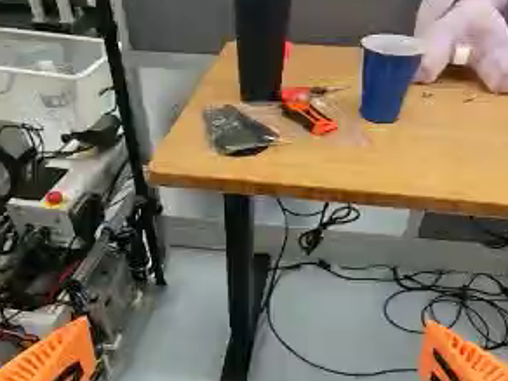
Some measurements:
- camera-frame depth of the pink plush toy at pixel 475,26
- 722 millimeters.
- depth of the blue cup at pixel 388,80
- 614 millimeters.
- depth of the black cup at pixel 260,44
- 677 millimeters.
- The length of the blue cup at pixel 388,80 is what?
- 131 millimeters.
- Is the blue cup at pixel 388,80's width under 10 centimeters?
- Yes.
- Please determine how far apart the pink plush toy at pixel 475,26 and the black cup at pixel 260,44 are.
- 384 millimeters.
